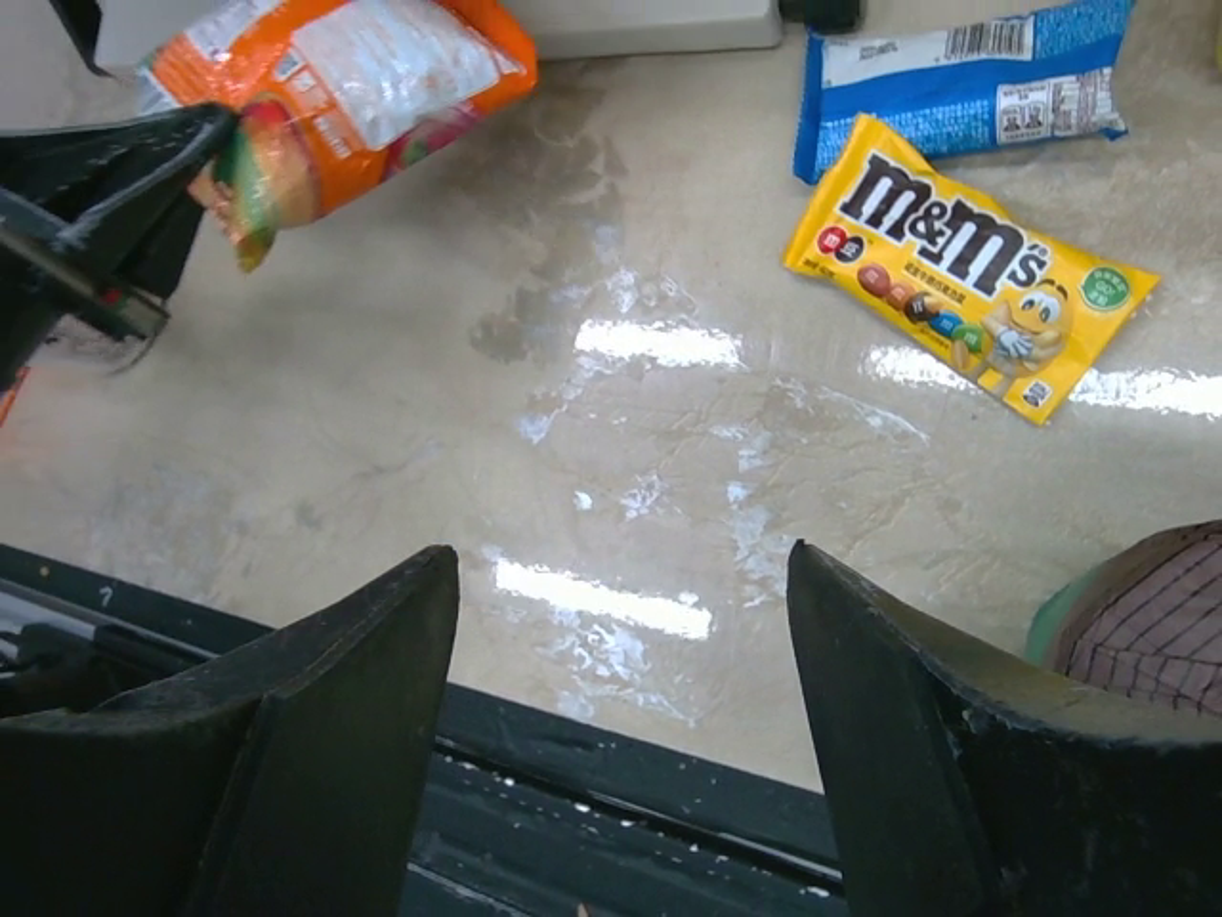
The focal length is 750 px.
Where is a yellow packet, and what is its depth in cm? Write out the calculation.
Pixel: (1007, 304)
Edges: (819, 185), (1100, 352)
Span in the image = sqrt((1100 - 819)^2 + (352 - 185)^2) = 327 px
Physical span ≈ 12.5 cm
Depth = focal length * physical span / span in the image = 750 * 12.5 / 327 = 28.7 cm
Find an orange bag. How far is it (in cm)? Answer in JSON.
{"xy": [325, 77], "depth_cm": 28.7}
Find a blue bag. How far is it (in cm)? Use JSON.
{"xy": [1007, 81], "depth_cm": 27.2}
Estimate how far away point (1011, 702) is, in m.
0.07
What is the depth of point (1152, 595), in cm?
18.7
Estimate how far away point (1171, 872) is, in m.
0.05
